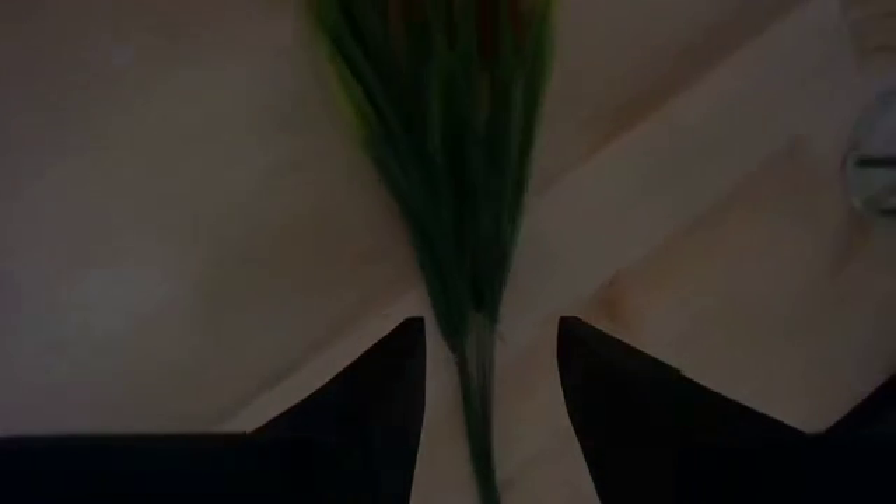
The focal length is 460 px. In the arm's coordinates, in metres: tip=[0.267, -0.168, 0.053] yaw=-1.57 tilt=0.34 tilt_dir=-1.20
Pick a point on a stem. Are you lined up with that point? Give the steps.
Stem: at (476, 399)
Where the gripper would land: (434, 280)
Offset right in the image ~ 0.015 m
Offset up in the image ~ -0.048 m
Image right, in the arm's axes = (cos(yaw), sin(yaw)) = (cos(-1.57), sin(-1.57)) = (0.001, -1.000)
Image up, in the arm's axes = (-sin(yaw), cos(yaw)) = (1.000, 0.001)
Move = offset right * image right + offset up * image up = 0.015 * (0.001, -1.000) + (-0.048) * (1.000, 0.001) = (-0.048, -0.015) m
Goal = tip + move = (0.267, -0.168) + (-0.048, -0.015) = (0.219, -0.183) m
Distance to move = sqrt((-0.048)**2 + (-0.015)**2) = 0.050 m
Lined up (within 0.02 m)? 0.050 >= 0.02, so no
